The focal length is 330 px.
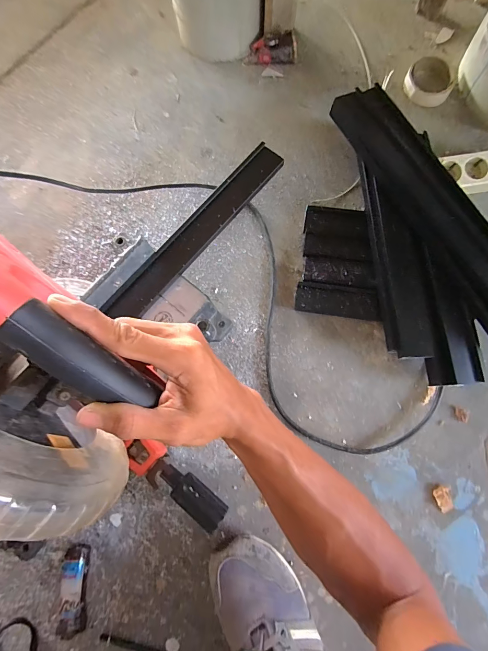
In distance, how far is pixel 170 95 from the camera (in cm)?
64.0

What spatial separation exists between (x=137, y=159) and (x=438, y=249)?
1.782 ft

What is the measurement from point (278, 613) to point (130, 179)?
2.284ft

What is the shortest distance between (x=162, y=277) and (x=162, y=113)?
1.244 ft

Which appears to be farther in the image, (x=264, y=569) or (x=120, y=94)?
(x=120, y=94)

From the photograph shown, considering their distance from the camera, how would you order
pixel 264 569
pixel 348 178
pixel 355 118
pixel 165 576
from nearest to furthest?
pixel 264 569 < pixel 165 576 < pixel 355 118 < pixel 348 178

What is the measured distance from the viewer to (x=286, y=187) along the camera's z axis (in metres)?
0.591

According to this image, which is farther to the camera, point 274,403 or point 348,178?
point 348,178

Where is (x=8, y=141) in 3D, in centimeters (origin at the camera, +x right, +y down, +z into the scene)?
(-44.9, -35.0, 62.3)

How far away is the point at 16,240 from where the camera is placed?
1.870 ft

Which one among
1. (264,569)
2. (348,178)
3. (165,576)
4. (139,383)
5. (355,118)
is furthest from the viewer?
(348,178)

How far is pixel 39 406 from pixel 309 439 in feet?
1.167

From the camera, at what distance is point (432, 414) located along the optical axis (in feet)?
1.617

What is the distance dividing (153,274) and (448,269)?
430mm

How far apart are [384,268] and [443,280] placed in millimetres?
83

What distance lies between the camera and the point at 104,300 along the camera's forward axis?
0.444 m

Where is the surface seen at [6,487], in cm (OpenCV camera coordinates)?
(-14.0, 9.6, 19.3)

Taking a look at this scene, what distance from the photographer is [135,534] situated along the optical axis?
46.9 cm

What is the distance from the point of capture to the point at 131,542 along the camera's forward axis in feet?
1.533

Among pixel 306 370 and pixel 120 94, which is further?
pixel 120 94

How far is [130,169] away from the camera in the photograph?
609 millimetres

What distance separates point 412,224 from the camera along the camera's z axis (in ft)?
1.644

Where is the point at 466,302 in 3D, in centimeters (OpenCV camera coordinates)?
(32.1, -3.4, 47.2)
